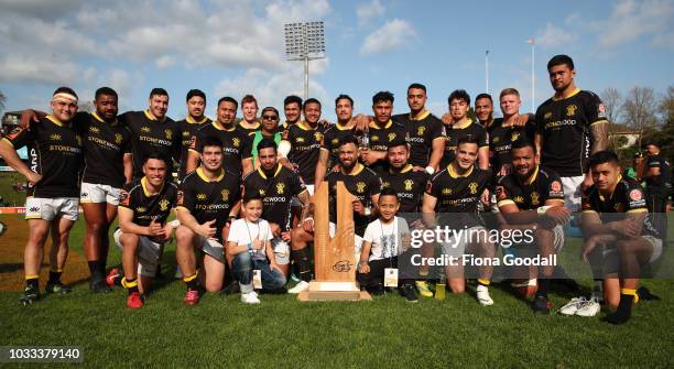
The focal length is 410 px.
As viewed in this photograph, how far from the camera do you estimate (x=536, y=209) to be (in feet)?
16.6

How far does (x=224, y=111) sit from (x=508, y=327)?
16.8 ft

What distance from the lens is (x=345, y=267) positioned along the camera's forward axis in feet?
17.3

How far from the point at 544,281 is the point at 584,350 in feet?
4.26

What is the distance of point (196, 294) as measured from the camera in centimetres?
495

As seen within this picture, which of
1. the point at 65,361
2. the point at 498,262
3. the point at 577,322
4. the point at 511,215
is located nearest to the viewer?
the point at 65,361

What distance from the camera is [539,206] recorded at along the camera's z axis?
5.08 m

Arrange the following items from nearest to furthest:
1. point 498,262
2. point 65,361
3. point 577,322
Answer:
point 65,361 → point 577,322 → point 498,262

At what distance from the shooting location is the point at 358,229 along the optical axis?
5.94m

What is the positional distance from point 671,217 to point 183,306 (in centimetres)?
1985

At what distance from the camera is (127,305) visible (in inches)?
189

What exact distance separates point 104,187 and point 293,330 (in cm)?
370

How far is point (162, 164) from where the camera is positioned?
17.1ft

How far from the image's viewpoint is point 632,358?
10.8 ft

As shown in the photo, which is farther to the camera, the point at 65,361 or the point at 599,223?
the point at 599,223

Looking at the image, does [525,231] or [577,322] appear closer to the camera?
[577,322]

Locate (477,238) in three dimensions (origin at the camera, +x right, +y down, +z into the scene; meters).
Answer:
(1.84, 0.71, 5.38)

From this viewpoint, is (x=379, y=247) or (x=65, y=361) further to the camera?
(x=379, y=247)

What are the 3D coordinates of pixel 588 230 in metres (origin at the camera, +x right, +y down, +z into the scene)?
(2.95, 0.54, 4.81)

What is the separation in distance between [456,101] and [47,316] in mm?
6195

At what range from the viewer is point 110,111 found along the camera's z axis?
19.6ft

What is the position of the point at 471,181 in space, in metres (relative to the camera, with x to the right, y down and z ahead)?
(1.79, -0.04, 5.45)

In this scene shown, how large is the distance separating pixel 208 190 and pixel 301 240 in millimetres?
1480
